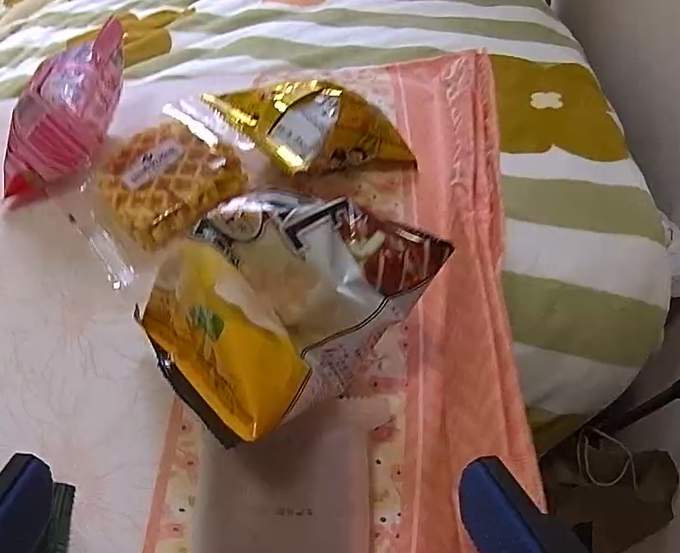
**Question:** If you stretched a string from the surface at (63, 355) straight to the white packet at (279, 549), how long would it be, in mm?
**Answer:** 153mm

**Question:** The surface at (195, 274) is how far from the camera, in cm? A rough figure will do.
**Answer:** 17cm

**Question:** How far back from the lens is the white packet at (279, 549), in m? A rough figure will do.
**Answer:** 0.16m

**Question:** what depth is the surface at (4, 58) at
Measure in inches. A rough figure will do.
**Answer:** 31in

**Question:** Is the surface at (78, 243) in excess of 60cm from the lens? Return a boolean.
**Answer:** False

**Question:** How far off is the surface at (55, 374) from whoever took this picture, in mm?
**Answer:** 225mm

